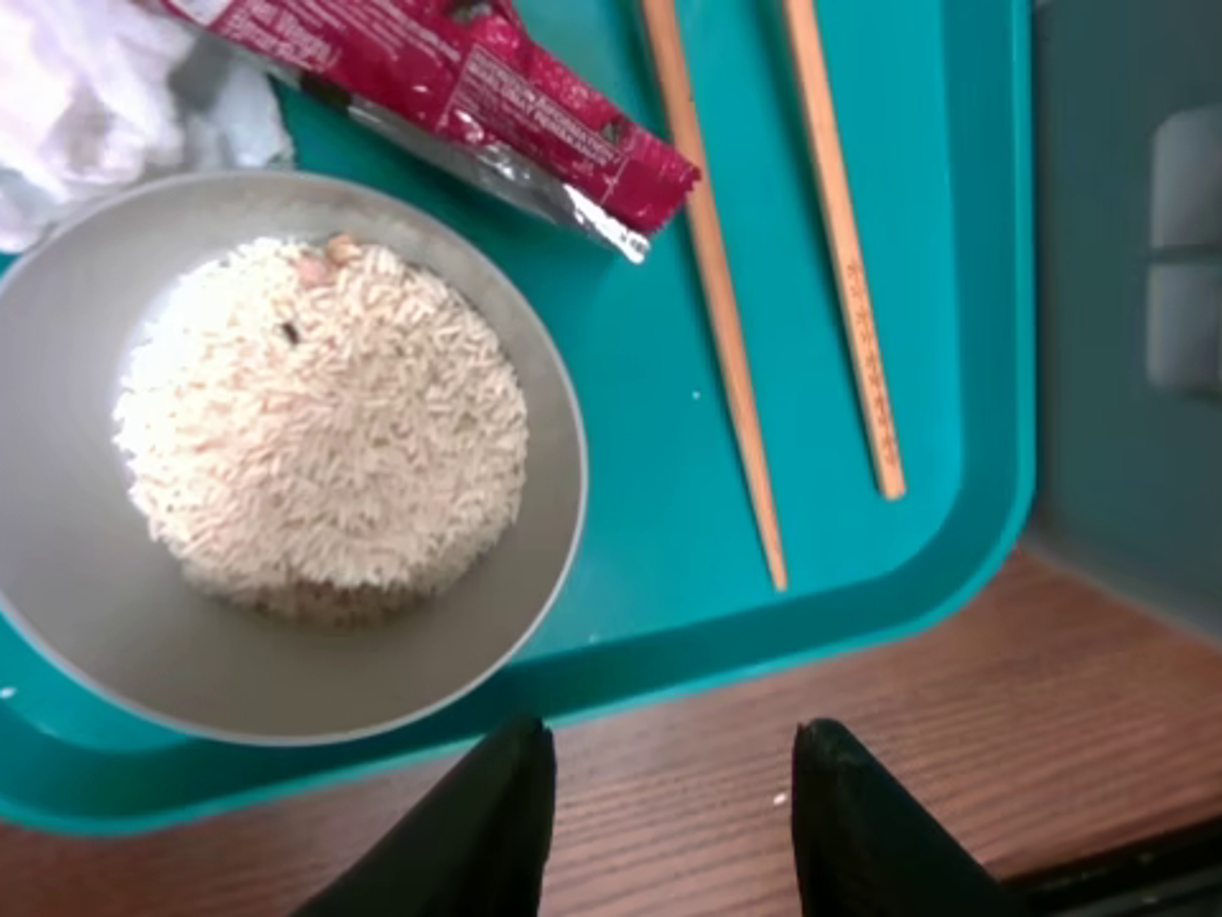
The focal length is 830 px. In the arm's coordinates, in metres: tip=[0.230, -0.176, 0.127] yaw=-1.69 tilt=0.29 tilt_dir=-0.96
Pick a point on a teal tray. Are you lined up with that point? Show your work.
Teal tray: at (670, 622)
Where the gripper would land: (582, 499)
Offset right in the image: about 0.029 m
Offset up in the image: about -0.053 m
Image right, in the arm's axes = (cos(yaw), sin(yaw)) = (cos(-1.69), sin(-1.69)) = (-0.119, -0.993)
Image up, in the arm's axes = (-sin(yaw), cos(yaw)) = (0.993, -0.119)
Move = offset right * image right + offset up * image up = 0.029 * (-0.119, -0.993) + (-0.053) * (0.993, -0.119) = (-0.056, -0.022) m
New position = tip + move = (0.230, -0.176) + (-0.056, -0.022) = (0.174, -0.198) m
Distance to move = sqrt((-0.056)^2 + (-0.022)^2) = 0.060 m
Lined up (within 0.02 m)? 0.060 >= 0.02, so no
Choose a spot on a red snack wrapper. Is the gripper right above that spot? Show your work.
Red snack wrapper: at (434, 67)
Where the gripper would land: (582, 499)
Offset right in the image: about -0.027 m
Offset up in the image: about 0.089 m
Image right, in the arm's axes = (cos(yaw), sin(yaw)) = (cos(-1.69), sin(-1.69)) = (-0.119, -0.993)
Image up, in the arm's axes = (-sin(yaw), cos(yaw)) = (0.993, -0.119)
Move = offset right * image right + offset up * image up = -0.027 * (-0.119, -0.993) + 0.089 * (0.993, -0.119) = (0.092, 0.016) m
New position = tip + move = (0.230, -0.176) + (0.092, 0.016) = (0.322, -0.160) m
Distance to move = sqrt(0.092^2 + 0.016^2) = 0.093 m
Lined up (within 0.02 m)? 0.093 >= 0.02, so no
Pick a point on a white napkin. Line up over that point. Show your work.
White napkin: at (44, 103)
Where the gripper would land: (582, 499)
Offset right in the image: about -0.100 m
Offset up in the image: about 0.082 m
Image right, in the arm's axes = (cos(yaw), sin(yaw)) = (cos(-1.69), sin(-1.69)) = (-0.119, -0.993)
Image up, in the arm's axes = (-sin(yaw), cos(yaw)) = (0.993, -0.119)
Move = offset right * image right + offset up * image up = -0.100 * (-0.119, -0.993) + 0.082 * (0.993, -0.119) = (0.093, 0.090) m
New position = tip + move = (0.230, -0.176) + (0.093, 0.090) = (0.323, -0.086) m
Distance to move = sqrt(0.093^2 + 0.090^2) = 0.129 m
Lined up before the move (within 0.02 m)? 0.129 >= 0.02, so no
